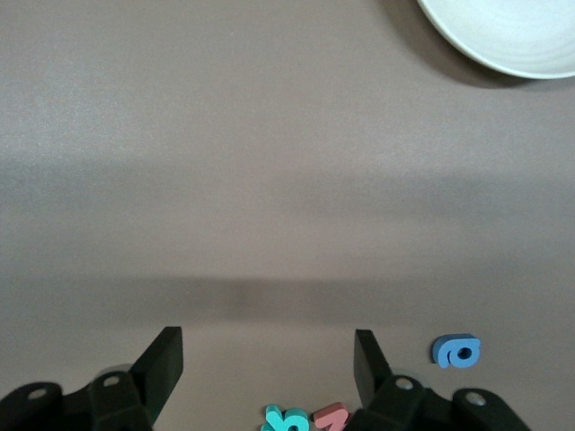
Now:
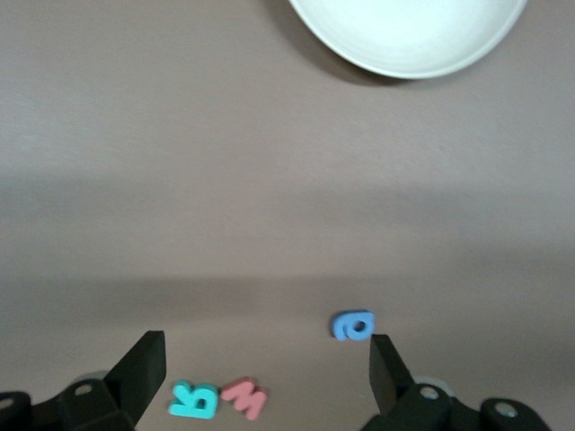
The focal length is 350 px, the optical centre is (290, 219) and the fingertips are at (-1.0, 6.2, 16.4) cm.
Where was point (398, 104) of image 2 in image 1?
[519, 107]
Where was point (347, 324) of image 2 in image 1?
[450, 350]
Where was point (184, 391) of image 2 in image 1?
[277, 417]
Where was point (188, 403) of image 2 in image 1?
[280, 430]
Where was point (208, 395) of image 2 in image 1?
[301, 422]
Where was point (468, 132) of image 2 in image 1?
out of view
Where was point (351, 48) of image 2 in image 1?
[473, 44]
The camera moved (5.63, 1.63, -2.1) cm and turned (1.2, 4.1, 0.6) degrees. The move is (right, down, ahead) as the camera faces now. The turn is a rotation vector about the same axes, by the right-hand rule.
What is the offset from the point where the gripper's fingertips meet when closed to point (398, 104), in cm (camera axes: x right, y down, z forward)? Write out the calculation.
Match in image 1: (519, 107)
Lens distortion: small
With the camera's turn undone = (519, 107) rotated by (-1.2, -4.1, -0.6) degrees = (482, 117)
Parallax in x = 482 − 398 = 84 px
Pixels from centre = 482 − 290 = 192 px
Depth = (focal length × move right − pixels from centre × move ahead) / parallax = (350 × 5.63 − 192 × (-2.1)) / 84 = (1970.5 − (-403.2)) / 84 = 2373.7 / 84 = 28.3 cm
Right of the camera = (x − centre x) × depth / focal length = (398 − 290) × 28.3 / 350 = 8.7 cm
Down from the camera = (y − centre y) × depth / focal length = (104 − 219) × 28.3 / 350 = -9.3 cm
From the fingertips = (right, down, depth) − fingertips = (8.7, -9.3, 28.3) − (-1.0, 6.2, 16.4) = (9.7, -15.5, 11.9) cm
Between the fingers? no
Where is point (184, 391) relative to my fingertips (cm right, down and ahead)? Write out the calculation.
Match in image 1: (277, 417)
Lens distortion: small
With the camera's turn undone = (277, 417) rotated by (-1.2, -4.1, -0.6) degrees = (254, 428)
Parallax in x = 254 − 184 = 70 px
Pixels from centre = 254 − 290 = -36 px
Depth = (focal length × move right − pixels from centre × move ahead) / parallax = (350 × 5.63 − (-36) × (-2.1)) / 70 = (1970.5 − 75.6) / 70 = 1894.9 / 70 = 27.1 cm
Right of the camera ≈ -8.3 cm
Down from the camera ≈ 13.4 cm
From the fingertips = (right, down, depth) − fingertips = (-8.3, 13.4, 27.1) − (-1.0, 6.2, 16.4) = (-7.3, 7.2, 10.7) cm
Between the fingers? no
